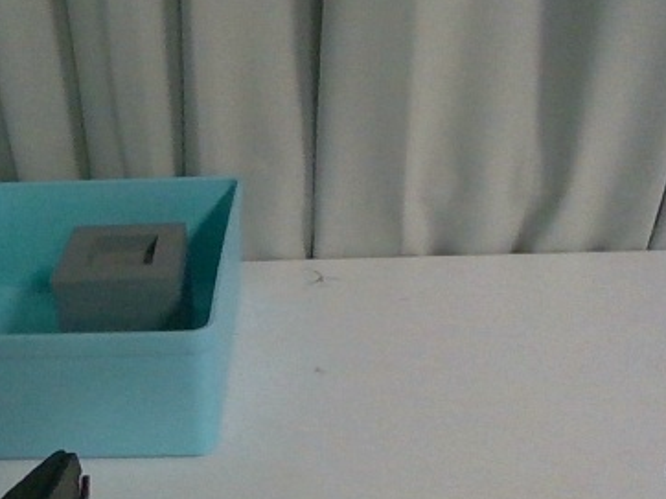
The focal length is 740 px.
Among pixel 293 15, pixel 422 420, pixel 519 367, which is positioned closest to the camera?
pixel 422 420

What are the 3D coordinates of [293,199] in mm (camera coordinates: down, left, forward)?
(-45, 37, 678)

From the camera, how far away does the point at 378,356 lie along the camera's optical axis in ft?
1.860

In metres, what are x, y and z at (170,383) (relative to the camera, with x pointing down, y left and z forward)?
(0.080, 0.097, 0.427)

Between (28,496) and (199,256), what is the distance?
56.2cm

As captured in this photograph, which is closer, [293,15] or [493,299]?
[293,15]

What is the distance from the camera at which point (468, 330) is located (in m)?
0.599

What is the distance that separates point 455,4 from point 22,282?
0.438 metres

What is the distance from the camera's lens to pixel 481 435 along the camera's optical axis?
1.612ft

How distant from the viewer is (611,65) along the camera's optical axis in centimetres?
62.8

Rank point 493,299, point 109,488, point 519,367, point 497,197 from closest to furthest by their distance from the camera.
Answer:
1. point 109,488
2. point 519,367
3. point 493,299
4. point 497,197

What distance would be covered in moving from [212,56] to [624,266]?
41.7cm

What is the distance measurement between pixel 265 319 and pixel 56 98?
25.6 centimetres

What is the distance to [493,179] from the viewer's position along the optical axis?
678mm

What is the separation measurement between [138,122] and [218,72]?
8.0cm

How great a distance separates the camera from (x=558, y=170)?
686 mm

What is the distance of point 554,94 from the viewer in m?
0.654

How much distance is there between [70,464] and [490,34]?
1.904 ft

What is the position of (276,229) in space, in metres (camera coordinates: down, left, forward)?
(-0.018, 0.054, 0.691)

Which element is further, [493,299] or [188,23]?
[493,299]

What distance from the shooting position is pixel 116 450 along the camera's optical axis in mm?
456

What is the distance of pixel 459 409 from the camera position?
514 millimetres

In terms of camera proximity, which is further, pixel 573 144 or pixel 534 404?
pixel 573 144
